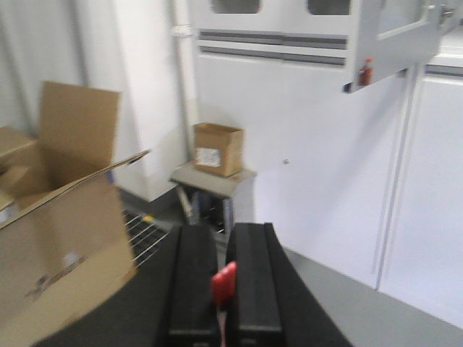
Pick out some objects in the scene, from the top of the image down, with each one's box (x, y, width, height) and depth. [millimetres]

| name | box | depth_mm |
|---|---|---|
| large open cardboard box | [0, 82, 146, 265] | 988 |
| small cardboard box | [194, 123, 50, 54] | 1488 |

